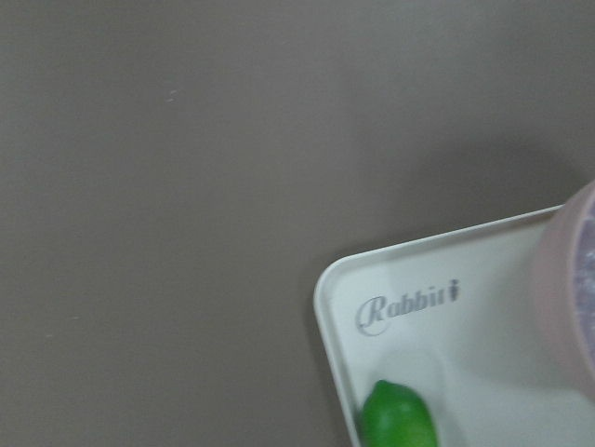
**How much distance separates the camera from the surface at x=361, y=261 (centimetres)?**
Approximately 33.1cm.

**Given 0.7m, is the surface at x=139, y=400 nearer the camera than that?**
Yes.

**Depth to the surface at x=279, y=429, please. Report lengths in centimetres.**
Approximately 31.2cm.

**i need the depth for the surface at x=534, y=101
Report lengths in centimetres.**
Approximately 37.4cm.

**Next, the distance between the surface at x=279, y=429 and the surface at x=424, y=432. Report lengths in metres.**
Approximately 0.102m.

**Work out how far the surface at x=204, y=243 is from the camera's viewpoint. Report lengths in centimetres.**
Approximately 32.4cm.

